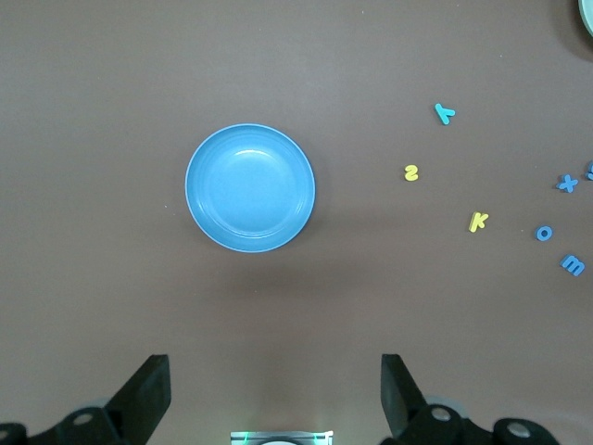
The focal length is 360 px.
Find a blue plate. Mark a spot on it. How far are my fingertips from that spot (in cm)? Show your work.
Where the fingertips would meet: at (276, 362), depth ≈ 16.4 cm
Blue plate: at (250, 181), depth ≈ 56.1 cm
Forward = object depth − fingertip depth = 56.1 − 16.4 = 39.7 cm
Right of the fingertips ≈ -6.6 cm
Down from the fingertips ≈ -13.3 cm
Distance = √(forward² + right² + down²) = √(39.7² + (-6.6)² + (-13.3)²) = 42.4 cm
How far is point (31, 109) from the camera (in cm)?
54.0
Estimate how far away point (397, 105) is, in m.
0.544
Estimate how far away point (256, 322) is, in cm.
62.4
